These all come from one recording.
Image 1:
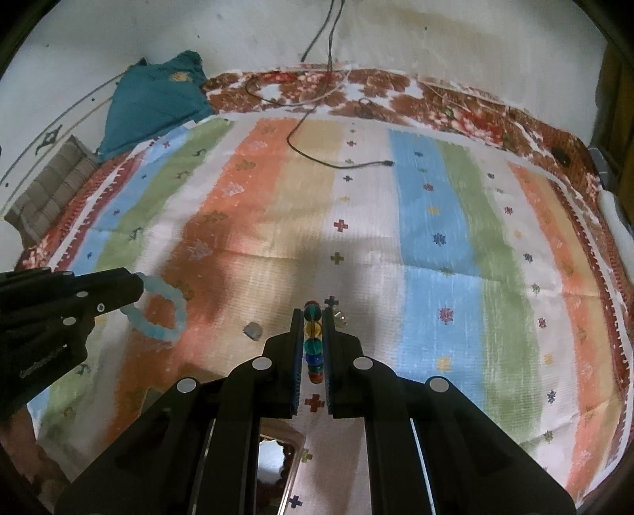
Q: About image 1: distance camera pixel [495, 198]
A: 375 millimeters.
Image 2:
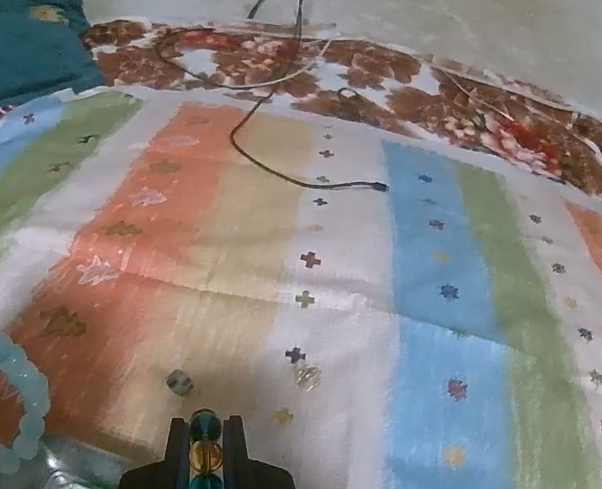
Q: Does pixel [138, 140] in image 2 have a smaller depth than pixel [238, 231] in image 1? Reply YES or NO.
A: NO.
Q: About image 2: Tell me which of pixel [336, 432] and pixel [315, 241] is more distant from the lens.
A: Pixel [315, 241].
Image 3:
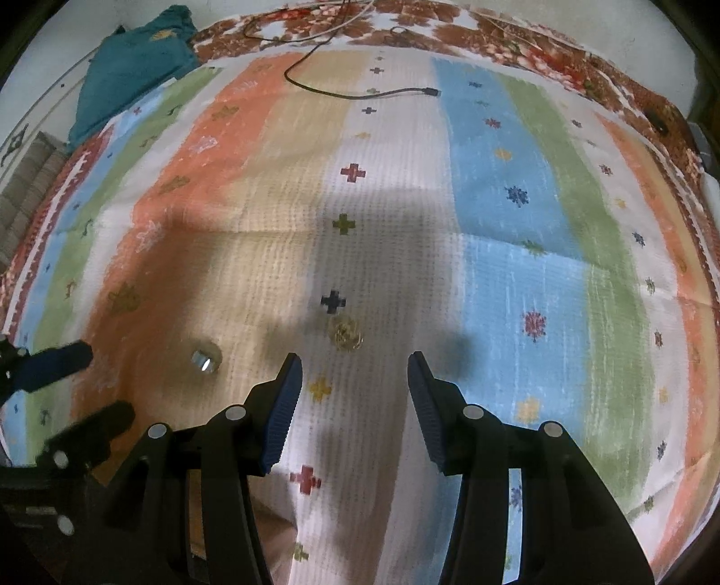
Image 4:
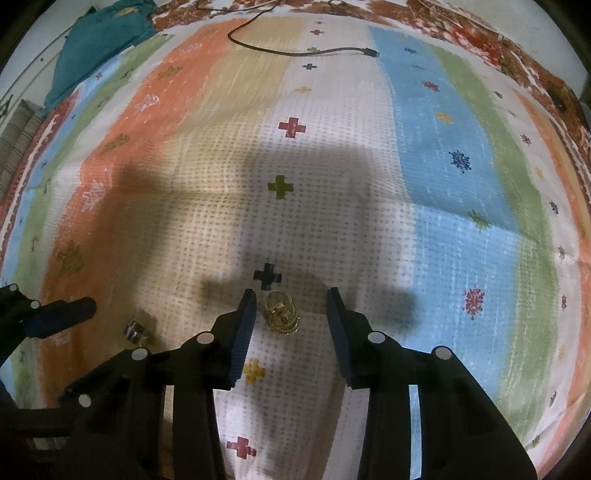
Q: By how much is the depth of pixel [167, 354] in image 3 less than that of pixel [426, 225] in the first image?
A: 165 millimeters.
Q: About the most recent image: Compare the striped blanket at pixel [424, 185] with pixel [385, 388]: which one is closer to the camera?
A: Pixel [385, 388].
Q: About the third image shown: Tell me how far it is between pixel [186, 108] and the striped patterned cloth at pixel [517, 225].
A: 472 millimeters.
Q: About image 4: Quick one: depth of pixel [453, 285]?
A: 115 millimeters.
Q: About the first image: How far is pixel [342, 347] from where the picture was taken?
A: 89 millimeters.
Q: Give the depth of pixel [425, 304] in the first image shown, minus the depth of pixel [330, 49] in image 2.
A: -647 millimeters.
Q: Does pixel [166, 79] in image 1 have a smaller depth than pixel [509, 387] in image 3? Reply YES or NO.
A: NO.
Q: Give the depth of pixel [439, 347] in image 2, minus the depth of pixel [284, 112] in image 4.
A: 201 millimeters.
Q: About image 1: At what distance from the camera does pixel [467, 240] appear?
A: 313 millimeters.
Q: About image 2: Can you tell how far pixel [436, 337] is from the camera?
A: 373 millimeters.
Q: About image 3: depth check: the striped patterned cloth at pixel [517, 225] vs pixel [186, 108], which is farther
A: Pixel [186, 108].
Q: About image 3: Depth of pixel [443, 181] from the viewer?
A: 208 millimeters.
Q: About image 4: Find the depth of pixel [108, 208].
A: 148 millimeters.
